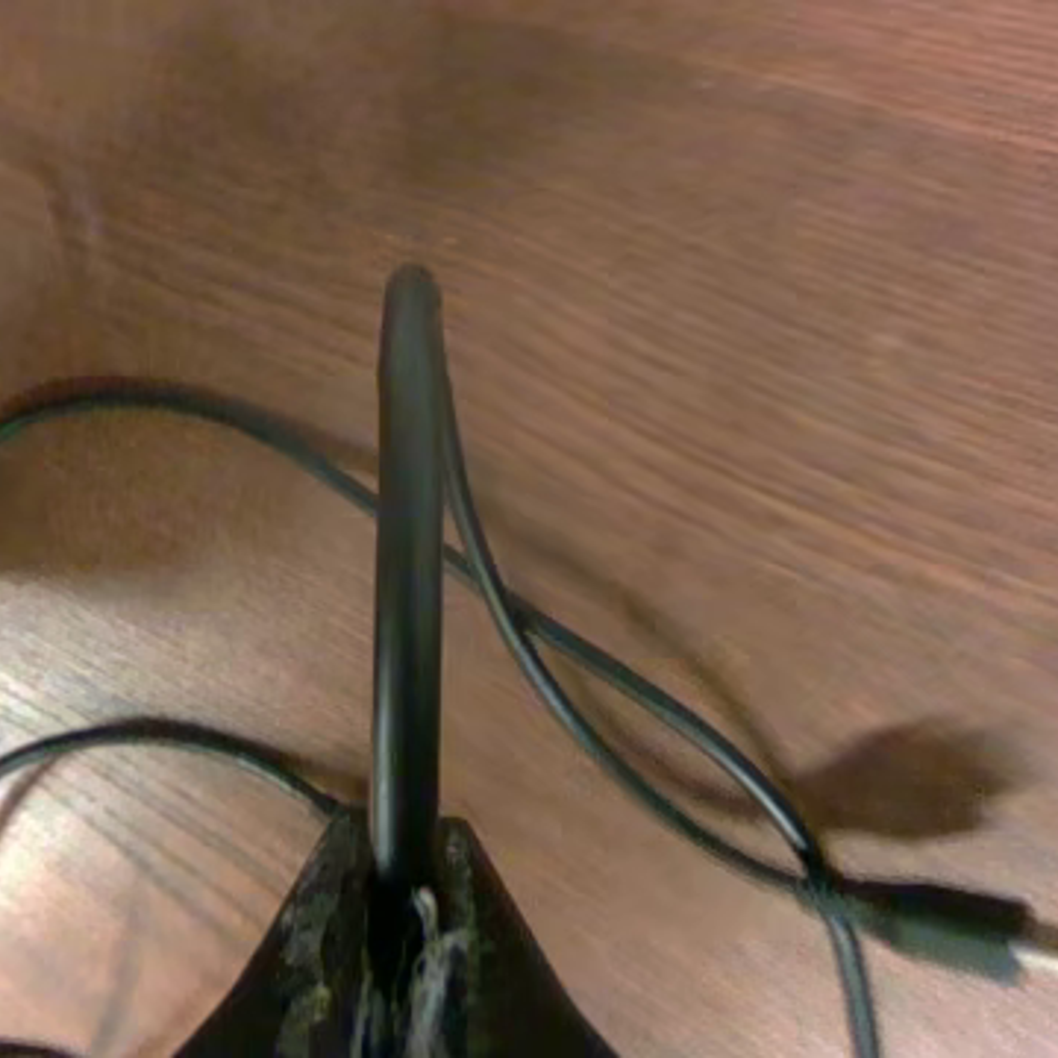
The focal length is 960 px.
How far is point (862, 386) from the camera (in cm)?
22.4
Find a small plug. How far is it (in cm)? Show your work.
Pixel: (965, 930)
Edge pixels: (956, 968), (975, 891)
Apparent size = sqrt((975 - 956)^2 + (968 - 891)^2) = 79 px
Physical size ≈ 1.8 cm
Distance from the camera = focal length * physical size / apparent size = 960 * 1.8 / 79 = 21.9 cm
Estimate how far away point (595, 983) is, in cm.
24.6
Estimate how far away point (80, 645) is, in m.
0.311
